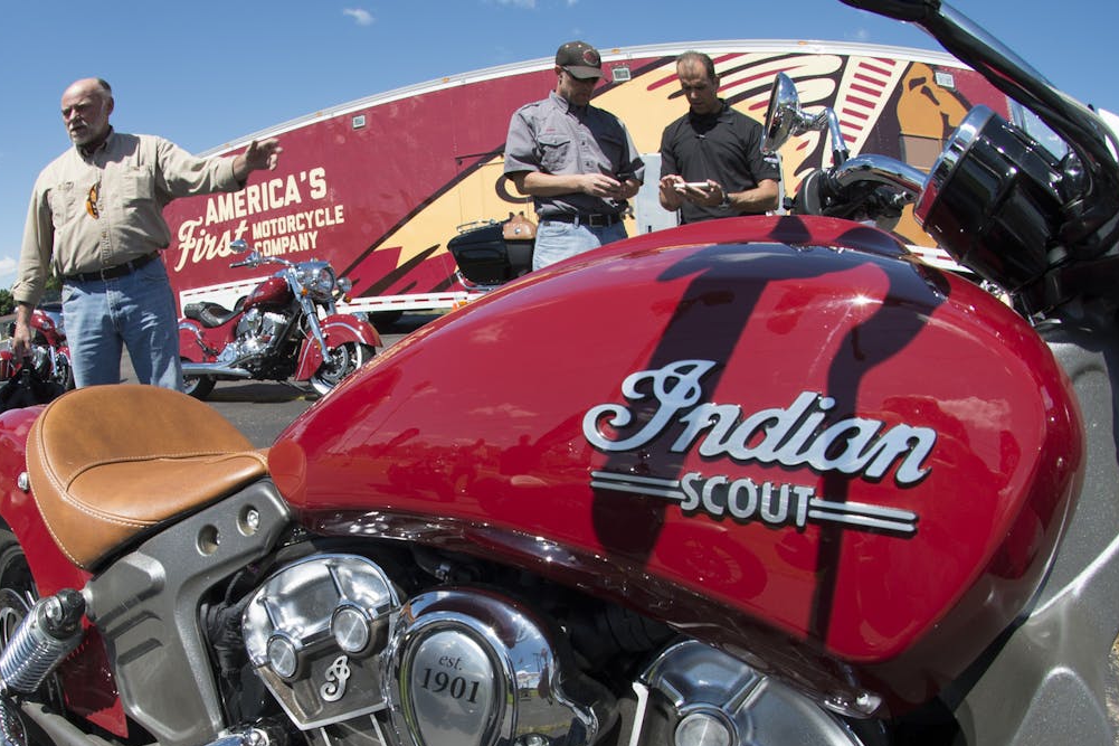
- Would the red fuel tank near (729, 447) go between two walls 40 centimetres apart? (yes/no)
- yes
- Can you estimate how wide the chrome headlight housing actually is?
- 14.6 centimetres wide.
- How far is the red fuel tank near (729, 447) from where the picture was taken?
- About 92.1 centimetres.
